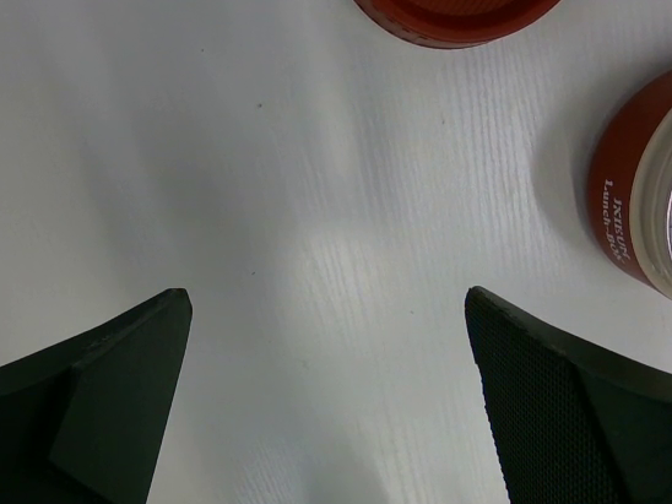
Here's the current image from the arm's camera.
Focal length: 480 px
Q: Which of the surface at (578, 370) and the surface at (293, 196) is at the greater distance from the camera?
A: the surface at (293, 196)
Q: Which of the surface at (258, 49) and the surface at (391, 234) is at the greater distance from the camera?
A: the surface at (391, 234)
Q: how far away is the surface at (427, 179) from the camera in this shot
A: 234 mm
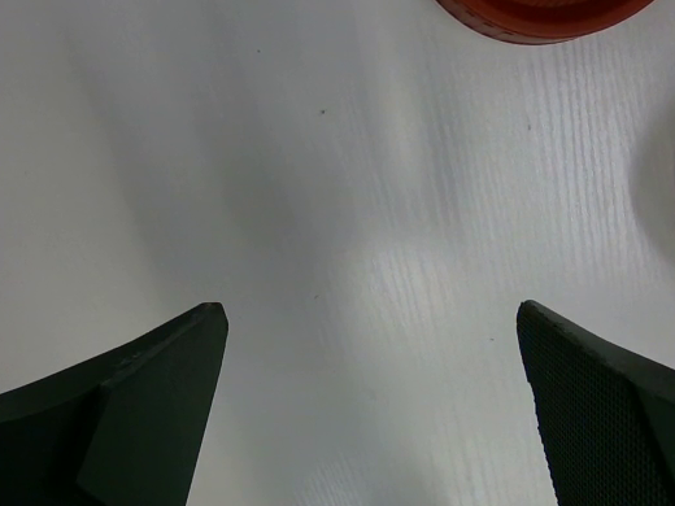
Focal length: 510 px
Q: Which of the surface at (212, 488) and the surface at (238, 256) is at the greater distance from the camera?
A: the surface at (212, 488)
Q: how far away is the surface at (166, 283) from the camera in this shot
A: 228 mm
